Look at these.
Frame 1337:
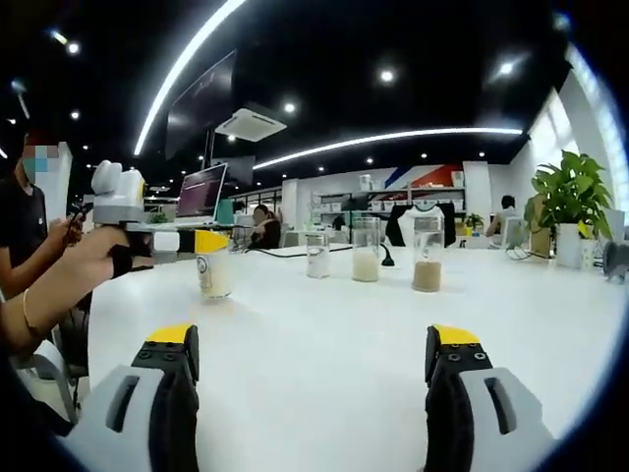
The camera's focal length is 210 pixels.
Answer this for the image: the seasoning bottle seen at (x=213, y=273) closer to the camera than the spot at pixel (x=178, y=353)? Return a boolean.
False
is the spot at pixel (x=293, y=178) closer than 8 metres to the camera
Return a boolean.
True
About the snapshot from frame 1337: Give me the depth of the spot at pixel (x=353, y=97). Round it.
Estimated at 2.7 metres.
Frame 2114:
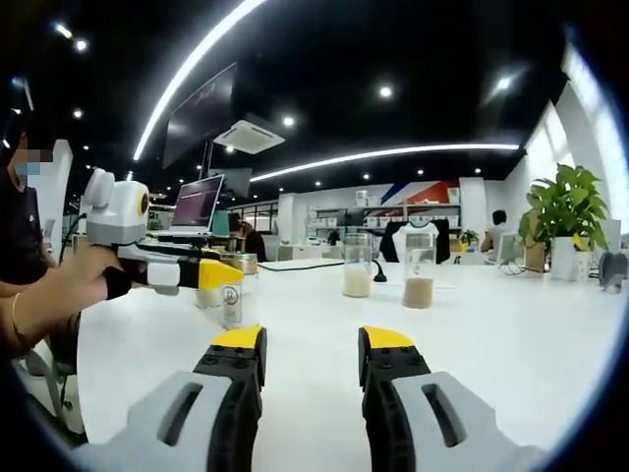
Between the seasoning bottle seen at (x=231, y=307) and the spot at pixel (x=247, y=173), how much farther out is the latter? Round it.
My estimate is 1.8 metres.
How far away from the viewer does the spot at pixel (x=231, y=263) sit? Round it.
Estimated at 0.2 metres.
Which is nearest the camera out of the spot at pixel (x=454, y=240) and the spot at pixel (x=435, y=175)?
The spot at pixel (x=454, y=240) is closest.
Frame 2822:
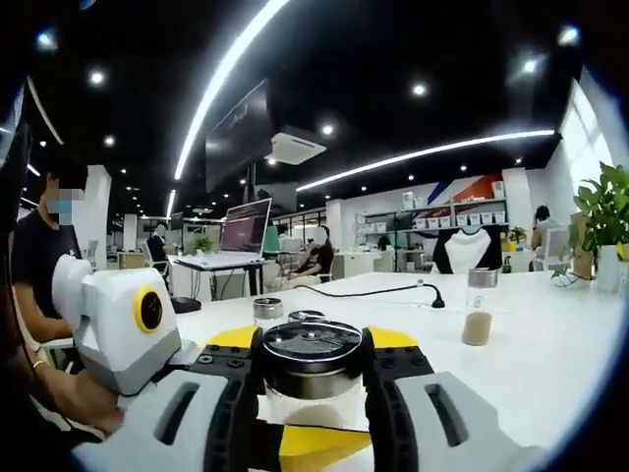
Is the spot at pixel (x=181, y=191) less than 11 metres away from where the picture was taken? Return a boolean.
True
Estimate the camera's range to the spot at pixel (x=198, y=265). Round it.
The spot at pixel (x=198, y=265) sits about 0.6 metres away.
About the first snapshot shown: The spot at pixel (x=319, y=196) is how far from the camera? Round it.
Roughly 5.7 metres.
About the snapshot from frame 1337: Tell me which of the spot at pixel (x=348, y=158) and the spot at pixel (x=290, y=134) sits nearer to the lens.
Going with the spot at pixel (x=290, y=134).
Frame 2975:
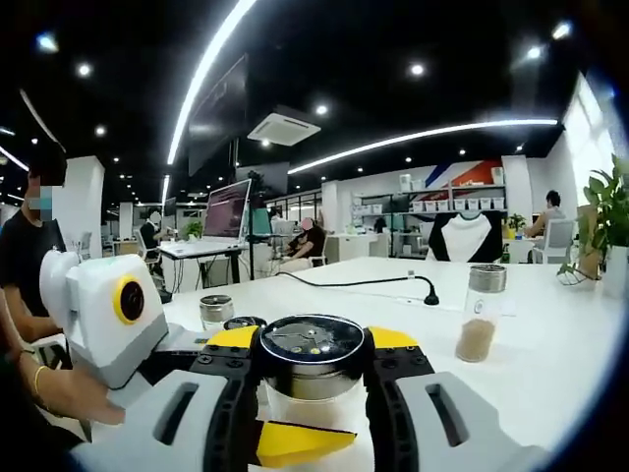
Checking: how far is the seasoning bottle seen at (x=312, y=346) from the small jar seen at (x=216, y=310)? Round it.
It comes to 0.2 metres.
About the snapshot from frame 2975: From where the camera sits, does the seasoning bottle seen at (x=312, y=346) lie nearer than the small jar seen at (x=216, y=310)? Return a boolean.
True
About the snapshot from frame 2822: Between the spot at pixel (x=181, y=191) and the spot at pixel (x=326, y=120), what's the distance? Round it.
Around 4.4 metres, point to point.
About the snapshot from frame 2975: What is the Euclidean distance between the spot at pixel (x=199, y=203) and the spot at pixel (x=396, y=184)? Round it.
Best guess: 5.3 metres.
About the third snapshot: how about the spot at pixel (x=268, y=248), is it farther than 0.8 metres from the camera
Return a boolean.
True
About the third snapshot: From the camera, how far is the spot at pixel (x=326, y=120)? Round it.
Estimated at 2.9 metres.
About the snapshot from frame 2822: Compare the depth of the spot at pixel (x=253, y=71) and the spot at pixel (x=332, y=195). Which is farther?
The spot at pixel (x=332, y=195), I'd say.
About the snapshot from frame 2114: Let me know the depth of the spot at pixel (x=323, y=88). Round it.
The spot at pixel (x=323, y=88) sits about 2.3 metres away.
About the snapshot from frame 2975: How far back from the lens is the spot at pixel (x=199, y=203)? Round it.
Depth: 4.9 metres.
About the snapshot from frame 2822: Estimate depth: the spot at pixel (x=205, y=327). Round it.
I'd estimate 0.4 metres.
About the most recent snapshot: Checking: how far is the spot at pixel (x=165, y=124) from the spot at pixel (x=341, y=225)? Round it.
~4.9 metres
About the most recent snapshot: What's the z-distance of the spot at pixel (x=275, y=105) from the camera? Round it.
That's 2.6 metres.
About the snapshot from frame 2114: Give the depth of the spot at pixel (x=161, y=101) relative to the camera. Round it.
I'd say 1.7 metres.
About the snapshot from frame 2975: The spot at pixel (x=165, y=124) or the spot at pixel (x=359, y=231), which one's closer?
Closer: the spot at pixel (x=165, y=124)
